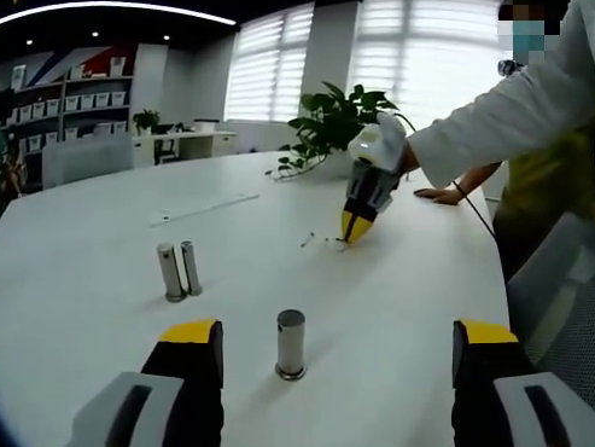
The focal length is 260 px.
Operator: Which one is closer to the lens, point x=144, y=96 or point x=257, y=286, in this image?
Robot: point x=257, y=286
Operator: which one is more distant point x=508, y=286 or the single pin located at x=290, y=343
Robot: point x=508, y=286
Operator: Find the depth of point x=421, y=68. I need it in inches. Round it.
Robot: 76
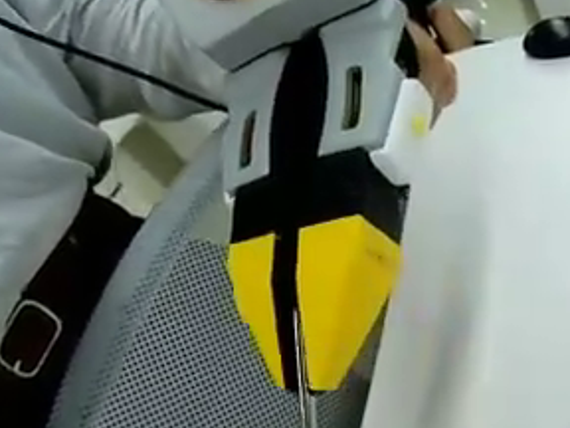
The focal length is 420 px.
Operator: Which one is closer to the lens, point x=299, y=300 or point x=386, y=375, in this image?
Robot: point x=299, y=300
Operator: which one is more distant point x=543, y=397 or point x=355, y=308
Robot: point x=543, y=397
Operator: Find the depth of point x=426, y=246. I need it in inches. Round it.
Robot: 12
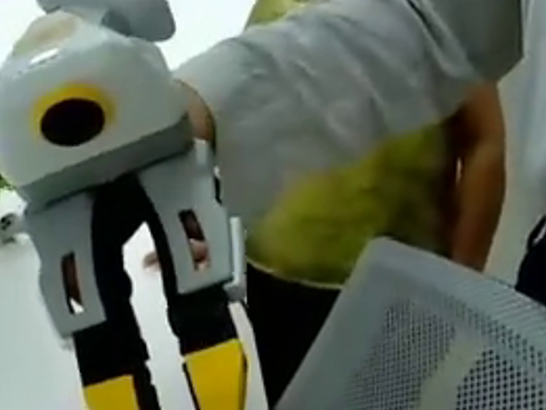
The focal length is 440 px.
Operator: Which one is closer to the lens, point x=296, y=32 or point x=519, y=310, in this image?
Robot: point x=519, y=310
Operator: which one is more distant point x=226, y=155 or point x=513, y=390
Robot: point x=226, y=155
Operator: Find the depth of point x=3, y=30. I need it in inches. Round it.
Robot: 83
